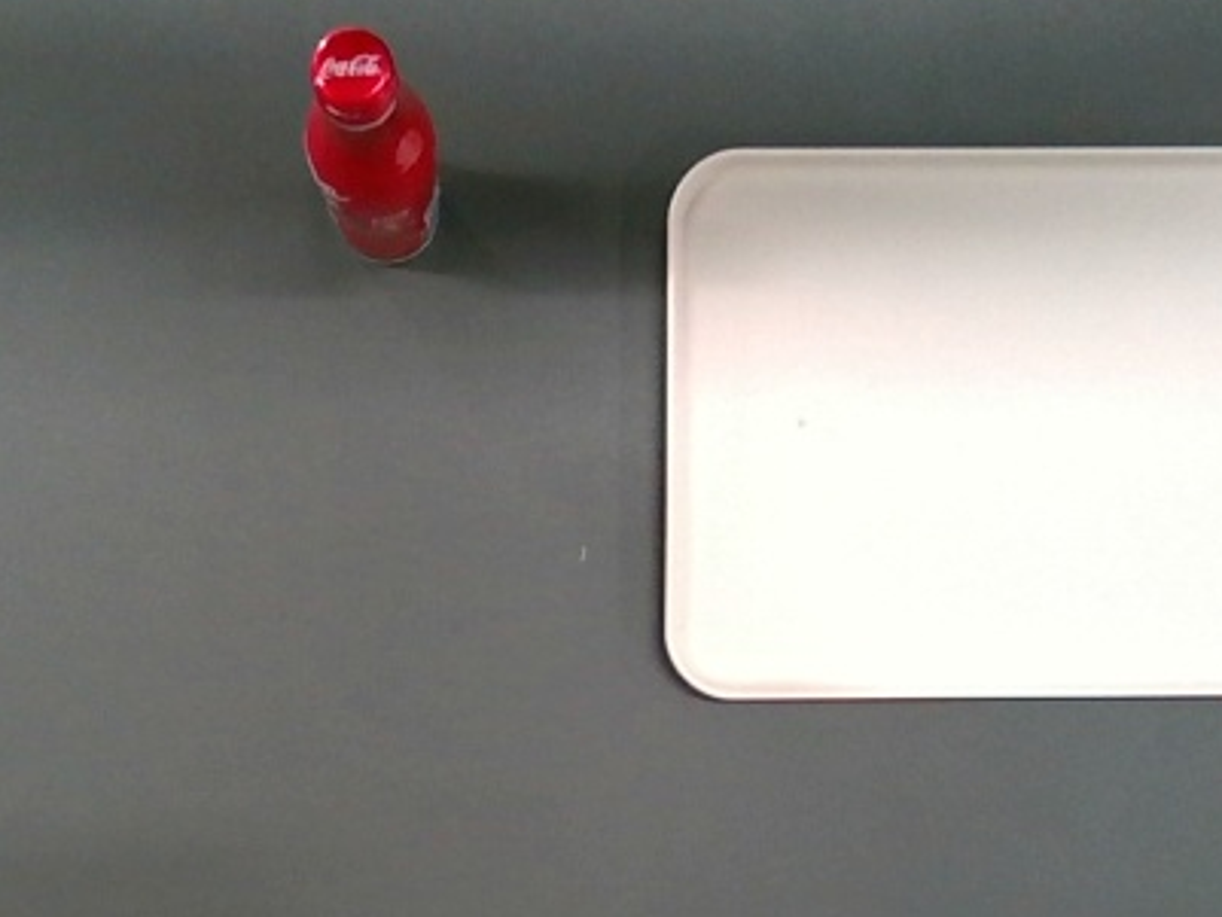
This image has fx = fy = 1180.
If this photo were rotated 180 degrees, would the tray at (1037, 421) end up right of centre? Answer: no
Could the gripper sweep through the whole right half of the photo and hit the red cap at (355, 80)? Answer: no
